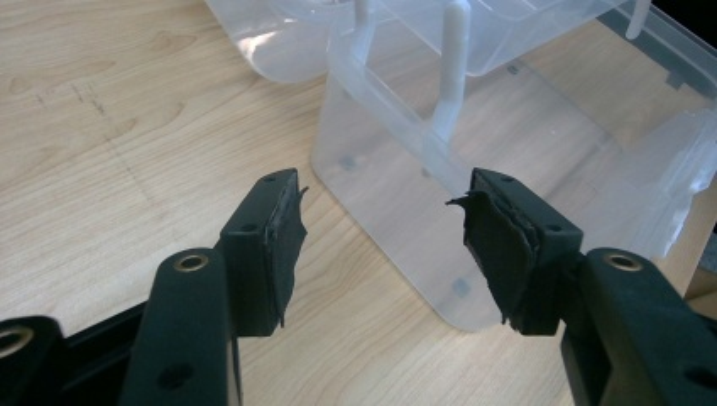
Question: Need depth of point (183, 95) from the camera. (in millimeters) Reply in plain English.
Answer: The distance between the lens and point (183, 95) is 271 millimeters.

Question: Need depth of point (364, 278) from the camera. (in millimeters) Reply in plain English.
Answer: The distance between the lens and point (364, 278) is 234 millimeters.

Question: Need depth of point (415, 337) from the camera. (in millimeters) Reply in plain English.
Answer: The distance between the lens and point (415, 337) is 222 millimeters.

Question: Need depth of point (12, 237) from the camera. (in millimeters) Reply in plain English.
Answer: The distance between the lens and point (12, 237) is 194 millimeters.

